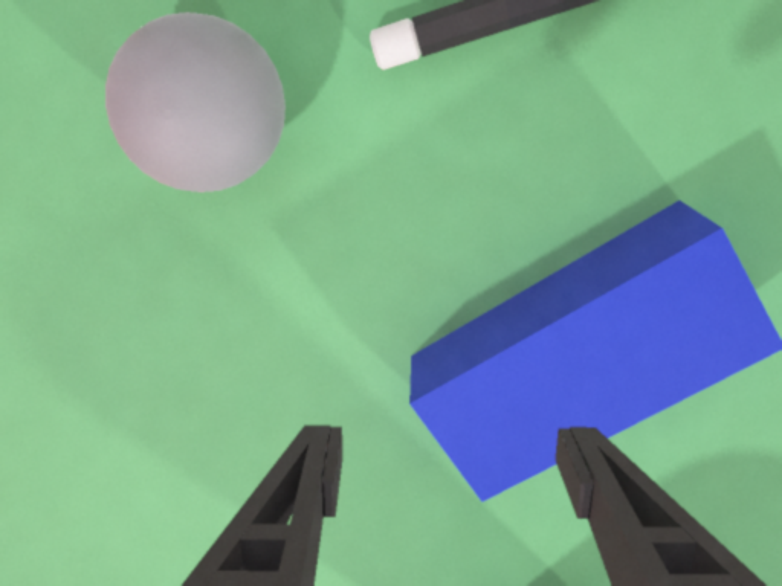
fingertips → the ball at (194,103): 3.6 inches
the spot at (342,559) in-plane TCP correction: 1.1 inches to the left; 4.3 inches down
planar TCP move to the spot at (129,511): 4.1 inches to the left; 3.6 inches down
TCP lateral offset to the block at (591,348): 1.7 inches to the right
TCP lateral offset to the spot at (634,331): 2.1 inches to the right
